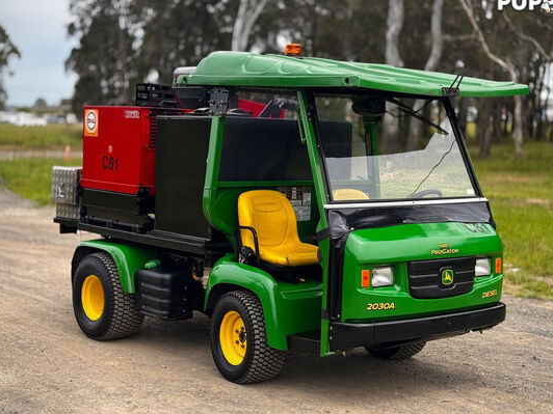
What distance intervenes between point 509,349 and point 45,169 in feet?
78.9

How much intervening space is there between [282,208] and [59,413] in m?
2.42

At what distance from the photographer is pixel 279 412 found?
20.8 feet

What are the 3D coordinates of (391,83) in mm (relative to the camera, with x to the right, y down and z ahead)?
(783, -844, 6161)

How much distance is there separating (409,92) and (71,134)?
50.2 m

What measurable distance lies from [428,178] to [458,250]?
0.69 m

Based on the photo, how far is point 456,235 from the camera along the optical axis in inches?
264

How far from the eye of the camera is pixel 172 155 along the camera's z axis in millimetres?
7674

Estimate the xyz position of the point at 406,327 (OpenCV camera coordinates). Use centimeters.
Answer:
(92, 85, 640)

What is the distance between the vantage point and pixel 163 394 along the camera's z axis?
22.0 ft

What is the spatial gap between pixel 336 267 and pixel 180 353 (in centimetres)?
234

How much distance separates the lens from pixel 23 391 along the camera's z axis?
265 inches

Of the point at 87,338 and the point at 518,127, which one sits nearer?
the point at 87,338

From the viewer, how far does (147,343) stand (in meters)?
8.36

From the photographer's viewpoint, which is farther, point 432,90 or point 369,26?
point 369,26

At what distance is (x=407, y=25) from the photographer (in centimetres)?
4619

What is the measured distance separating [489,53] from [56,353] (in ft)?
112

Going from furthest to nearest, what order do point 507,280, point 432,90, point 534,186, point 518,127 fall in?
point 518,127, point 534,186, point 507,280, point 432,90

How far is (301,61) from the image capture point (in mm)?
6953

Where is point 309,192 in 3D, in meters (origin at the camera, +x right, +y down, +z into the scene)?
(0.28, -0.12, 7.76)

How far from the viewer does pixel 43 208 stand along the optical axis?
2043 cm

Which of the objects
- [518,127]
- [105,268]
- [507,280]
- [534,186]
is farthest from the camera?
[518,127]

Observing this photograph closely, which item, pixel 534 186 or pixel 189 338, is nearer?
pixel 189 338
